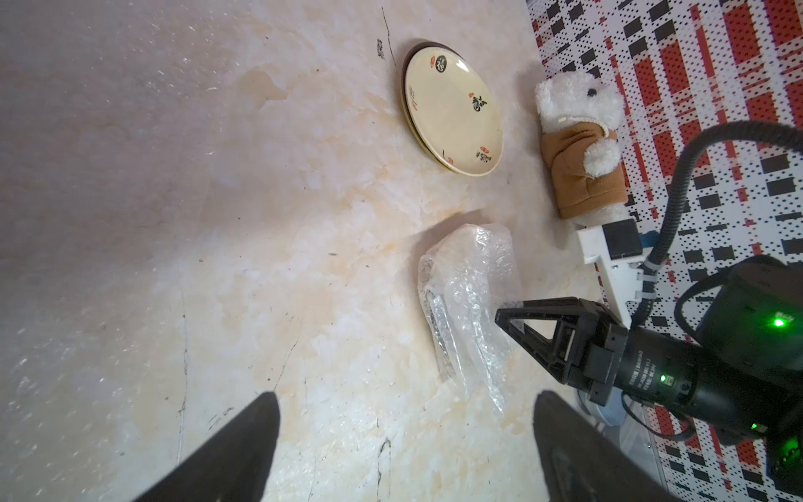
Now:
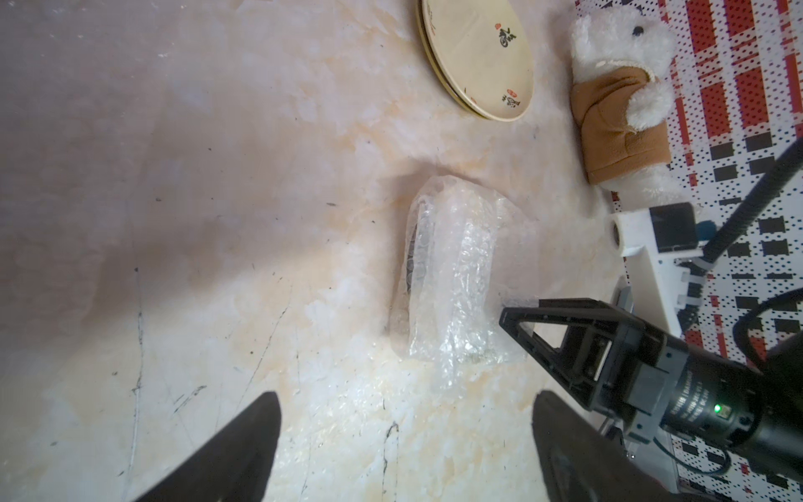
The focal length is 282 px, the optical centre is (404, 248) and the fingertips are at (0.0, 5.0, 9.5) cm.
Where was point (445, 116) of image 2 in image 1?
[427, 173]
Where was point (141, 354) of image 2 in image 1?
[185, 383]
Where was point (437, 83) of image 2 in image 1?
[420, 147]
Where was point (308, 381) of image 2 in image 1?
[313, 403]
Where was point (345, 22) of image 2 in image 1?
[343, 108]
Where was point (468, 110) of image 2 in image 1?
[446, 168]
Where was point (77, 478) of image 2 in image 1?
[137, 481]
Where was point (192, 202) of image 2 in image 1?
[225, 260]
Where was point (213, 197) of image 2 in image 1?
[241, 255]
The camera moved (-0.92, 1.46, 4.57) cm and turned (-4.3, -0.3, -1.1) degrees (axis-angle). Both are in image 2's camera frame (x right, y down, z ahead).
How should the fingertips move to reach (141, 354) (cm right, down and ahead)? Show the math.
Match in image 1: (185, 383)
Lens distortion: small
Corrected for the turn = (185, 383) rotated by (4.3, 0.3, 1.1) degrees = (192, 353)
Disparity in x = 192 − 141 = 51 px
Pixels from centre = 192 − 404 = -212 px
Depth = (focal length × move right − pixels from centre × move ahead) / disparity = (282 × (-0.92) − (-212) × 4.57) / 51 = (-259.44 − (-968.84)) / 51 = 709.4 / 51 = 13.9 cm
Right of the camera ≈ -13.1 cm
Down from the camera ≈ 5.0 cm
Offset = (right, down, depth) − fingertips = (-13.1, 5.0, 13.9) − (0.0, 5.0, 9.5) = (-13.1, 0.0, 4.4) cm
Would closing now pinch that exact spot? no
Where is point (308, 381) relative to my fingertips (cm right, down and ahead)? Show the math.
Match in image 1: (313, 403)
Lens distortion: small
Corrected for the turn = (313, 403) rotated by (4.3, 0.3, 1.1) degrees = (315, 375)
Disparity in x = 315 − 308 = 7 px, too small to triangulate
Depth by eye ≈ 18.1 cm
Right of the camera ≈ -6.2 cm
Down from the camera ≈ 8.0 cm
Offset = (right, down, depth) − fingertips = (-6.2, 8.0, 18.1) − (0.0, 5.0, 9.5) = (-6.2, 3.0, 8.6) cm
Would closing now pinch that exact spot? no
